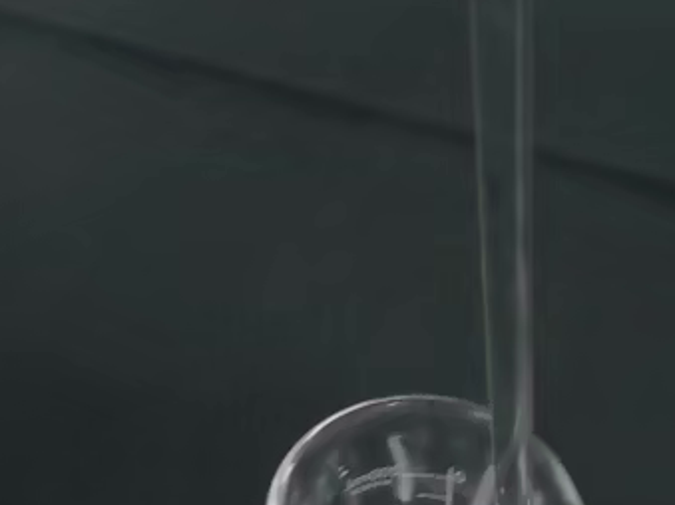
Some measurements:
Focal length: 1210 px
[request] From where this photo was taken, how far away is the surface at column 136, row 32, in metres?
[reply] 0.580 m
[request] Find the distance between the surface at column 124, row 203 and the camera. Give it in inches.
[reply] 19.2 in
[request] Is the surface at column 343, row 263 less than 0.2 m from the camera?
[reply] nope
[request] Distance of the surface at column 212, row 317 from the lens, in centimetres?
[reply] 43.8 cm
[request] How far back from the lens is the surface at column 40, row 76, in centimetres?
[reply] 55.4 cm
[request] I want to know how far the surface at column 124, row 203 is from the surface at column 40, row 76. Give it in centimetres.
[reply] 10.3 cm
